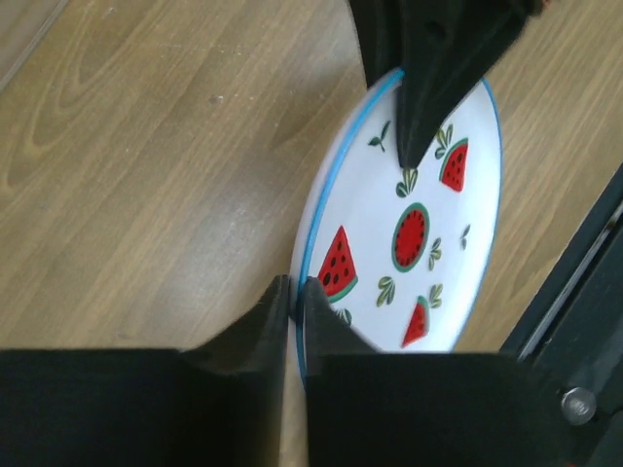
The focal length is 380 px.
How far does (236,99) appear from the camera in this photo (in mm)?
292

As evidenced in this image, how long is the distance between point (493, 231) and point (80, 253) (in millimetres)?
309

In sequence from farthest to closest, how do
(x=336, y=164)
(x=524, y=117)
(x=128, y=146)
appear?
(x=524, y=117) → (x=128, y=146) → (x=336, y=164)

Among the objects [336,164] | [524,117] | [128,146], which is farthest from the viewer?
[524,117]

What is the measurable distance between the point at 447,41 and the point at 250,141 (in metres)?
0.190

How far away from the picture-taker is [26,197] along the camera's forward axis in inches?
11.07

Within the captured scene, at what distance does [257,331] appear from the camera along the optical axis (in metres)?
0.091

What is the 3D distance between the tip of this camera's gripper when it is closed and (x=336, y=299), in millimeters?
33

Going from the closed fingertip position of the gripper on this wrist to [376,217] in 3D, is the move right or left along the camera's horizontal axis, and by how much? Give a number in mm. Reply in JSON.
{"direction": "right", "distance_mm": 37}

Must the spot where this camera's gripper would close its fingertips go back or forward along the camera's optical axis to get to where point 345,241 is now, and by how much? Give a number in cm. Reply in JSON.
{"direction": "forward", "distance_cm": 2.3}

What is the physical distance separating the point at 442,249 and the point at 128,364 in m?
0.245

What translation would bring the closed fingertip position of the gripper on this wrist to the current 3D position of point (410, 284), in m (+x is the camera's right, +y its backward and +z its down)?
(0.065, -0.083, 0.010)

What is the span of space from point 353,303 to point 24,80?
11.47 inches

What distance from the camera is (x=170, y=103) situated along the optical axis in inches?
11.34

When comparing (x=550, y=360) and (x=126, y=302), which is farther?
(x=550, y=360)

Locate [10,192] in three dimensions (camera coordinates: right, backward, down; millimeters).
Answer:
(-226, -280, -34)

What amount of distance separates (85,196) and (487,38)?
280mm

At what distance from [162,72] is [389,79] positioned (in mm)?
207

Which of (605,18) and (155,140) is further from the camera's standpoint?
(605,18)

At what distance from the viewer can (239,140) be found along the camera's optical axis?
29.3 centimetres

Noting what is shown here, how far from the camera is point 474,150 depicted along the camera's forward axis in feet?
0.809

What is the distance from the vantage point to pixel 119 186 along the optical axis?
28.6cm

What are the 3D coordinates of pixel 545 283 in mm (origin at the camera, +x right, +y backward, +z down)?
(195, -318, 38)

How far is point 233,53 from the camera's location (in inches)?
11.46

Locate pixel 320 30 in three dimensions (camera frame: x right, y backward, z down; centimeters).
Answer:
(0.5, -29.6, -16.3)

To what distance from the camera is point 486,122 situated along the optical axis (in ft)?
0.785

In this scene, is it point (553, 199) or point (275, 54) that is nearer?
point (275, 54)
